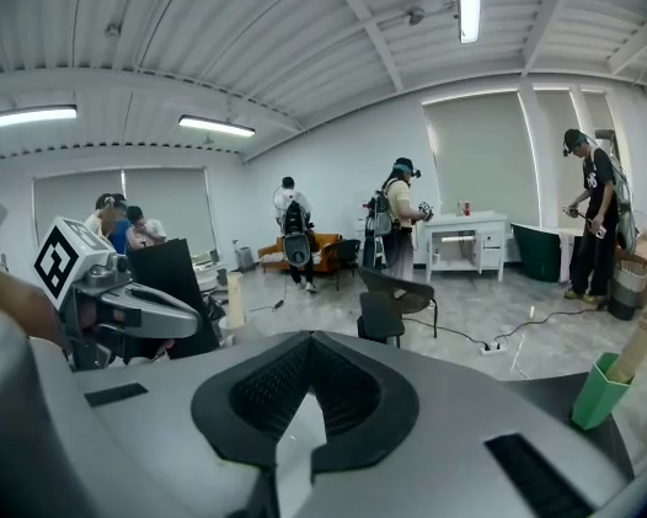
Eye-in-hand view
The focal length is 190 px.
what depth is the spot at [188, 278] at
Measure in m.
1.17 meters.

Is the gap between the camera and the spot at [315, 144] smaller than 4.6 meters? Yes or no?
Yes.

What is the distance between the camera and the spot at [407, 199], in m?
1.47 meters.

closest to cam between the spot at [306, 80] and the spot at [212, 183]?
The spot at [306, 80].

